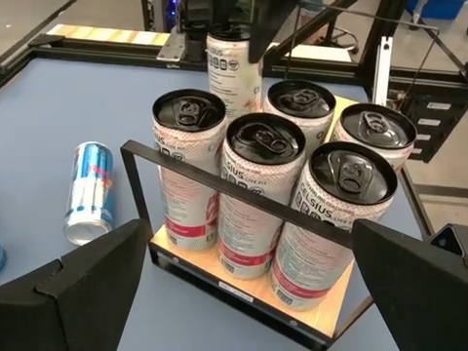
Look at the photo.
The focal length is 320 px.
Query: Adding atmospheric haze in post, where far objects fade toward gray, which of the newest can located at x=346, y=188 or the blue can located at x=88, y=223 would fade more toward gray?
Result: the blue can
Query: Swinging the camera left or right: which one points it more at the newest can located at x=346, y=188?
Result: right
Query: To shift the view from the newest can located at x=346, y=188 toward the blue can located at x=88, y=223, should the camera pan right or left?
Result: left
